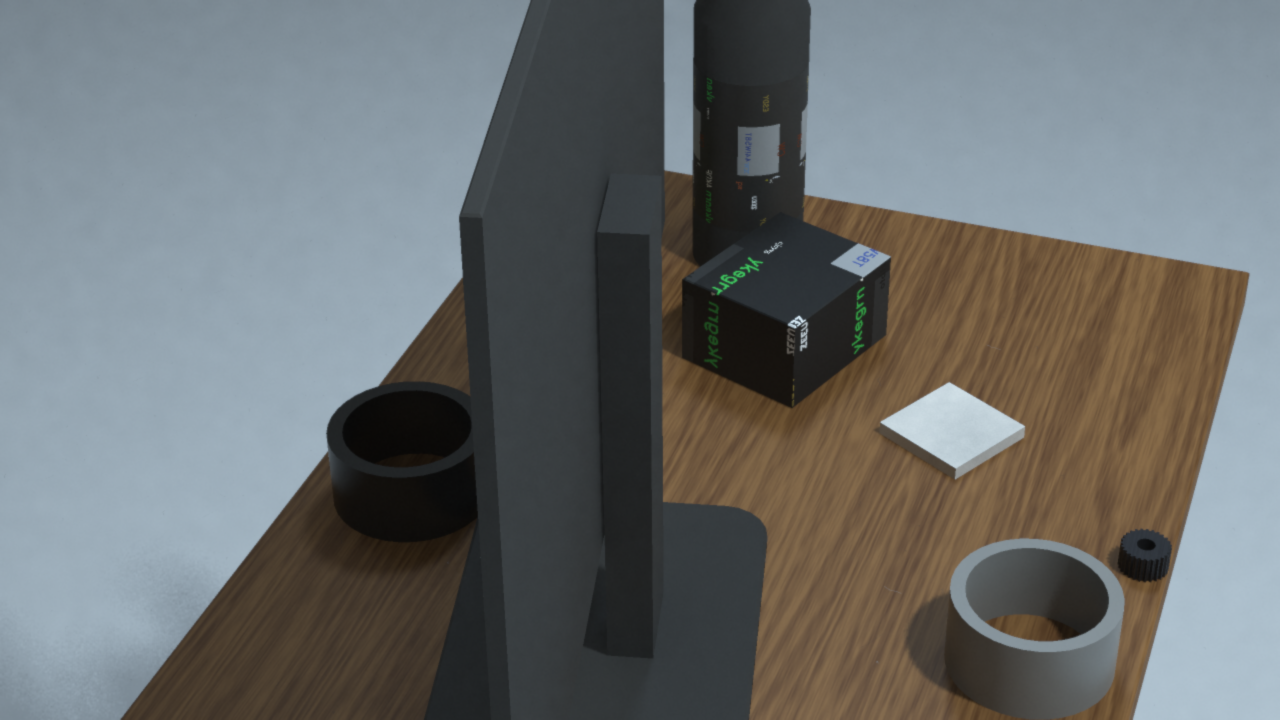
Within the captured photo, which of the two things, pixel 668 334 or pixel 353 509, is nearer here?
pixel 353 509

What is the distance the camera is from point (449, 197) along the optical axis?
3400mm

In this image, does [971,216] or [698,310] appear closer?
[698,310]

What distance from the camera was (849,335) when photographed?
1485 millimetres

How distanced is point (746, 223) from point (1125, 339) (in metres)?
0.260

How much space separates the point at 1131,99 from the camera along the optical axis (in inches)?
142.57

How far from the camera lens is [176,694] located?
4.115ft

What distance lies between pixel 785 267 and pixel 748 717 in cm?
35.8

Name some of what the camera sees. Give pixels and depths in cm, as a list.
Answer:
- gear [1144,555]: 131.6 cm

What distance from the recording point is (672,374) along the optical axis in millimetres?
1493

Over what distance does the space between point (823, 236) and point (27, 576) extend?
1.498 metres

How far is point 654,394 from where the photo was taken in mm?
1178

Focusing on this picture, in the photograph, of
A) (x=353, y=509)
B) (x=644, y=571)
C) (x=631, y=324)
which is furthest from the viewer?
(x=353, y=509)

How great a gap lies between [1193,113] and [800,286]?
7.462 feet

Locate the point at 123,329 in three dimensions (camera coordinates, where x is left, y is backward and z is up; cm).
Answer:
(69.4, -312.8, 4.1)

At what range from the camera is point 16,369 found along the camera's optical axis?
3.054 metres

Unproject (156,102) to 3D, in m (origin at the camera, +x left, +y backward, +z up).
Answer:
(0.757, -3.645, 0.403)

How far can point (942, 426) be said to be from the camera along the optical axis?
4.693ft
